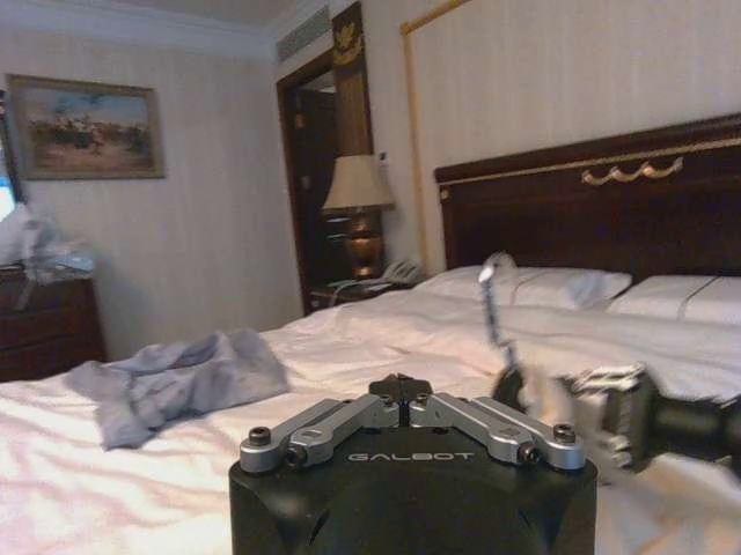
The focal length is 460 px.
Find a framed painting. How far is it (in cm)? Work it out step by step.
Location: (83, 130)
Endpoints: (86, 82), (86, 178)
Size in pixels = 178 - 82 = 96 px
Actual size: about 61.7 cm
Distance = focal length * actual size / size in pixels = 460 * 61.7 / 96 = 295.6 cm
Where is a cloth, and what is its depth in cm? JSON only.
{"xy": [166, 384], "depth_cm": 94.7}
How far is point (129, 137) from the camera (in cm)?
309.8
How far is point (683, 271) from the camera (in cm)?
162.0
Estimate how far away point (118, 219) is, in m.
3.102
